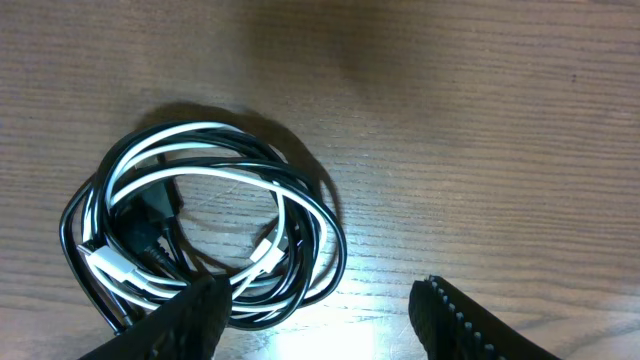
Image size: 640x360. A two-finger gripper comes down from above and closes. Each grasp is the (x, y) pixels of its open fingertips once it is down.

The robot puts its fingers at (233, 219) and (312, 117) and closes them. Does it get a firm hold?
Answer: Yes

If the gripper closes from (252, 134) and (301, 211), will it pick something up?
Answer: No

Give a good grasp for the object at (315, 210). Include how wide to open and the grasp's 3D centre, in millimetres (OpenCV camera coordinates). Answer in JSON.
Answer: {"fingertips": [[250, 203], [302, 140]], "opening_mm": 42, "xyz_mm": [-24, -4, 164]}

